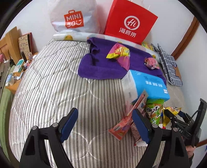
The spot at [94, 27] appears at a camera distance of 30 centimetres.
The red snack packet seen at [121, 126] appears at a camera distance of 15 centimetres.
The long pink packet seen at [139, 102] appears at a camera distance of 15 centimetres.
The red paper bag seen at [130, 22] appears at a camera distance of 28 centimetres.
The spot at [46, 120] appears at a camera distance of 13 centimetres.
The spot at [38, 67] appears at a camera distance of 19 centimetres.
